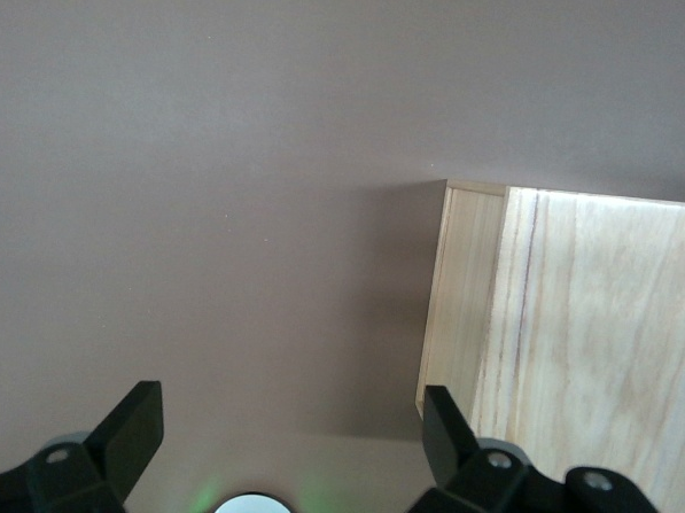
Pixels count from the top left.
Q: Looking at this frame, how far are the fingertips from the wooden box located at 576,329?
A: 0.390 meters
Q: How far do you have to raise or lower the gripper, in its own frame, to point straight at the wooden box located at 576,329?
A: 0.051 meters down
